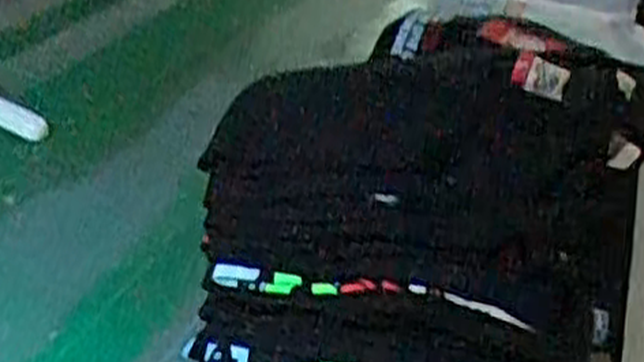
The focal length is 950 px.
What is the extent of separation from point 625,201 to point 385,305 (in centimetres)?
21.8

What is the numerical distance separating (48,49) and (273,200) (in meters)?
0.84

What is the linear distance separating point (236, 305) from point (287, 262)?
0.06 meters

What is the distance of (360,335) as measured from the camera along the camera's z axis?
69.0 centimetres

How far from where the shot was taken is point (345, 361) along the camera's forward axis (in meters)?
0.70

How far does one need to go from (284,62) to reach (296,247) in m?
0.71

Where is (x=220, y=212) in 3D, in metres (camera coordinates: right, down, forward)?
(-0.074, 0.023, 0.688)

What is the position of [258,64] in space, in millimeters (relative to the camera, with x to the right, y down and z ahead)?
(-91, -167, 1365)

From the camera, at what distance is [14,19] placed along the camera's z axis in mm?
1393

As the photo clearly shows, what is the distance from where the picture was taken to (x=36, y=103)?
1.46 metres

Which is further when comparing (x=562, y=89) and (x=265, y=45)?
(x=265, y=45)

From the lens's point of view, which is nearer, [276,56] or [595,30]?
[595,30]

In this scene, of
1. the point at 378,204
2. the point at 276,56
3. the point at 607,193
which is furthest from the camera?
the point at 276,56

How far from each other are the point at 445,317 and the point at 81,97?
0.94 meters

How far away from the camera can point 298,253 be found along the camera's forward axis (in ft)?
2.21

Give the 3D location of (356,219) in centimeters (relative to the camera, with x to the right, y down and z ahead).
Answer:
(2.4, 2.6, 65.4)

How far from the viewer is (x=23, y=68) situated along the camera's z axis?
1.42 metres

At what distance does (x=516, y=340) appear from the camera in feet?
2.15

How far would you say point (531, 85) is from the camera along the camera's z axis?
0.67 m

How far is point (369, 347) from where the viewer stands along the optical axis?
2.260 feet

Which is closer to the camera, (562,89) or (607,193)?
(562,89)

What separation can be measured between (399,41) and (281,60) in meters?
0.46

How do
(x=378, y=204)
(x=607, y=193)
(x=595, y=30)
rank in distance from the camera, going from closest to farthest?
(x=378, y=204) → (x=607, y=193) → (x=595, y=30)
